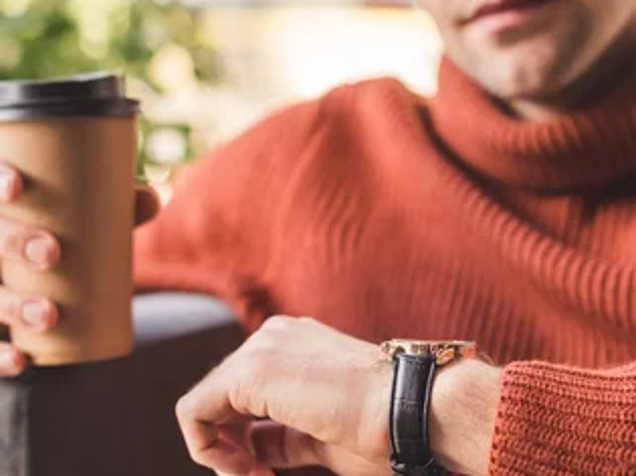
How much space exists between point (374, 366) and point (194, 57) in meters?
0.92

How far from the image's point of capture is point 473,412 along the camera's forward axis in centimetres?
73

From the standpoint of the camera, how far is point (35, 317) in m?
0.82

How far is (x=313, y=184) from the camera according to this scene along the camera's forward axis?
1.13 m

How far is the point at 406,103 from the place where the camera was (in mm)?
1184

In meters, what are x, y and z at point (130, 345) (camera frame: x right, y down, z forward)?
(-0.14, 0.08, 0.89)

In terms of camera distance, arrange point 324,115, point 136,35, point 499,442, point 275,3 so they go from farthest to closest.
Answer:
point 275,3 → point 136,35 → point 324,115 → point 499,442

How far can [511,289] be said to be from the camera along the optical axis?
1.04m

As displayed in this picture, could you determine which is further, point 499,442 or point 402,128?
point 402,128

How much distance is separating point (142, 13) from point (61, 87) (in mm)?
755

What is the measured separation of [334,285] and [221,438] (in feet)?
0.88

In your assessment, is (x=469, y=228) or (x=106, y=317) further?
(x=469, y=228)

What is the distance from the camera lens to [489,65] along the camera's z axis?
1.03 metres

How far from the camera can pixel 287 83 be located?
12.1 ft

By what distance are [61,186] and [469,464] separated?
1.07 feet

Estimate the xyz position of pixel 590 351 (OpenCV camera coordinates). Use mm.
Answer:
(236, 99, 999)

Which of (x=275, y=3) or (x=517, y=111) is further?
(x=275, y=3)

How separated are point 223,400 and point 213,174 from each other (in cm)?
42

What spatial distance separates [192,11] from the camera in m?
1.70

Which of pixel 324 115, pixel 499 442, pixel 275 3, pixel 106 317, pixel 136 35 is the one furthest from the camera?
pixel 275 3

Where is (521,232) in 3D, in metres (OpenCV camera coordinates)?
(0.18, 0.00, 1.04)

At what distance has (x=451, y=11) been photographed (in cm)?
104

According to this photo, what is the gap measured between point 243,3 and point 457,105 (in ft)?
9.62
